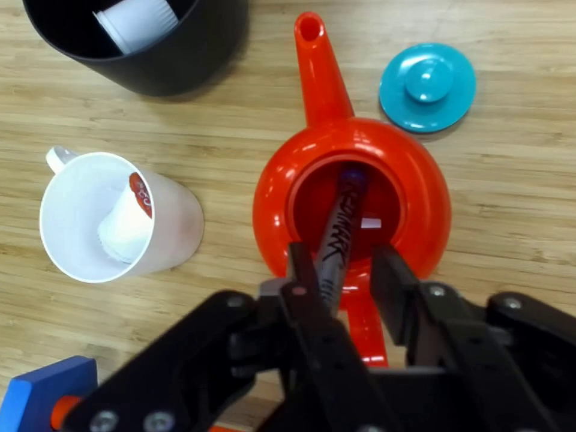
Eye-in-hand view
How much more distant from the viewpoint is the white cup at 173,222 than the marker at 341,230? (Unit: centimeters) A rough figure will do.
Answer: 5
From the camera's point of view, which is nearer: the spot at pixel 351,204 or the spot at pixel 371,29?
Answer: spot at pixel 351,204
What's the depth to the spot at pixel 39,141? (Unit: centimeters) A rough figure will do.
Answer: 34
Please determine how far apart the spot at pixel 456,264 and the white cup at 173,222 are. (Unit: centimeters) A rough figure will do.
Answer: 17
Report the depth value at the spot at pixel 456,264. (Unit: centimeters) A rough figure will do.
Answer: 28
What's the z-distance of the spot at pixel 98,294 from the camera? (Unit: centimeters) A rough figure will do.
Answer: 33
